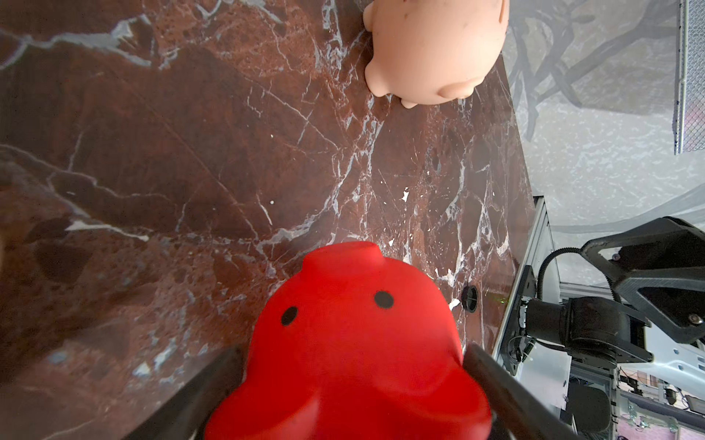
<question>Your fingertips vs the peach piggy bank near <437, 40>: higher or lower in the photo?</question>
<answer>lower</answer>
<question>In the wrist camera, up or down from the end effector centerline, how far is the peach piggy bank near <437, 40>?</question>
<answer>11.4cm up</answer>
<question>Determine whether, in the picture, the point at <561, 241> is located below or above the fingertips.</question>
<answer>above</answer>
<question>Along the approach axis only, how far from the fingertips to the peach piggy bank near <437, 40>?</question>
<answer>approximately 13.9cm</answer>
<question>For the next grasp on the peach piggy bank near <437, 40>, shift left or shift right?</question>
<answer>right</answer>
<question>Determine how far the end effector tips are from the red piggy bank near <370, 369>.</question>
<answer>approximately 2.0cm</answer>
